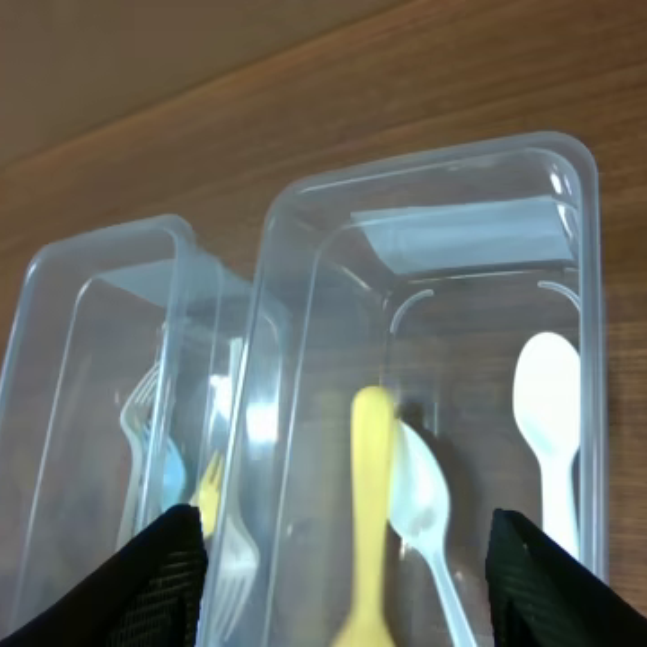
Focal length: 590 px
The white spoon at (549, 374) lies roughly 18.9 centimeters from the fingertips.
The yellow spoon at (363, 437) lies ahead of the gripper tips, along the gripper axis, by 17.8 centimeters.
